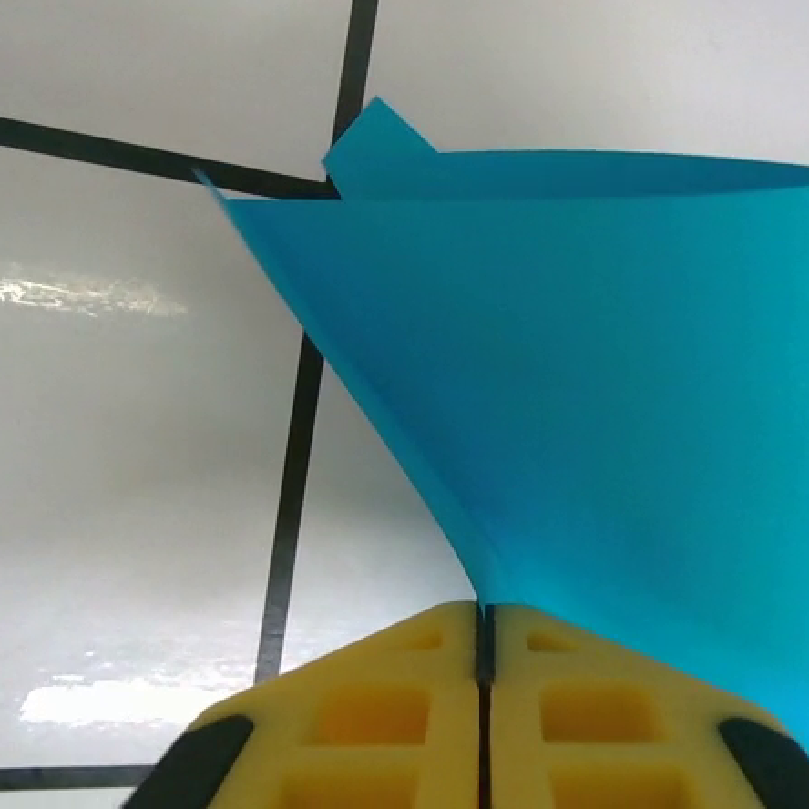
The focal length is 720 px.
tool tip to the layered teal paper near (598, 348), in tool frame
2.0 cm right, 2.0 cm up and 4.8 cm forward
